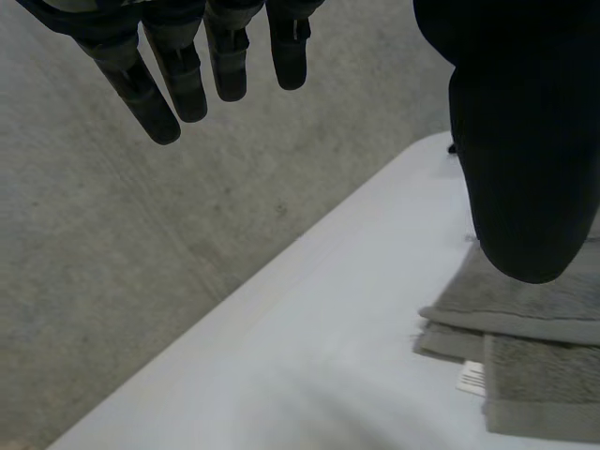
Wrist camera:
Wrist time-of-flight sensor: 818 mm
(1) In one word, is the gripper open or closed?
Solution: Open
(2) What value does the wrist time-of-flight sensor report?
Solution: 818 mm
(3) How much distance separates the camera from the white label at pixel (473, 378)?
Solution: 29.1 cm
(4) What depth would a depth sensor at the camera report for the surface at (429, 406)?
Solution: 29.1 cm
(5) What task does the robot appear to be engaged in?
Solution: The robot appears to be handling or preparing to handle cloths on a table.
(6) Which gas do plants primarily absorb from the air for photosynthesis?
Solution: Carbon dioxide
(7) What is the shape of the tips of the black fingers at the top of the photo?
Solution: The tips of the black fingers are rounded.
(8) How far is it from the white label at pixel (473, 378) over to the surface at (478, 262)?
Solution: 14.9 cm
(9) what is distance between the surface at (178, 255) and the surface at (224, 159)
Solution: 19.8 cm
